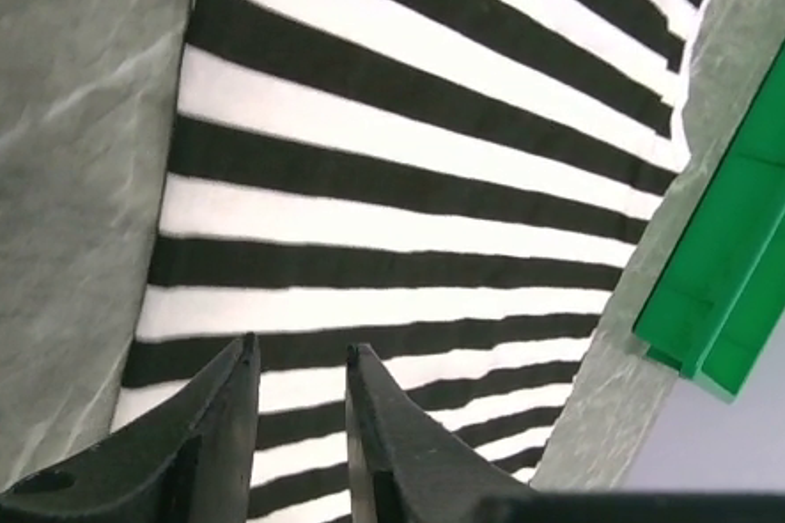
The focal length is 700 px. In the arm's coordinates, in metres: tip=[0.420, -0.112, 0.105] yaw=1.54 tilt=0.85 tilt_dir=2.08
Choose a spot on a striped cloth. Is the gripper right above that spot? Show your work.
Striped cloth: pixel (427, 153)
Going straight down, the gripper lands at: (98, 230)
Offset right in the image: about 0.151 m
Offset up in the image: about -0.008 m (as if seen from straight overhead; perspective puts the point's pixel above the landing spot)
Image right, in the arm's axes = (cos(yaw), sin(yaw)) = (cos(1.54), sin(1.54)) = (0.031, 1.000)
Image up, in the arm's axes = (-sin(yaw), cos(yaw)) = (-1.000, 0.031)
Move = offset right * image right + offset up * image up = 0.151 * (0.031, 1.000) + (-0.008) * (-1.000, 0.031) = (0.013, 0.151) m
Target = tip + move = (0.420, -0.112) + (0.013, 0.151) = (0.433, 0.039) m
Distance to move = sqrt(0.013^2 + 0.151^2) = 0.152 m
Lined up (within 0.02 m)? 0.152 >= 0.02, so no
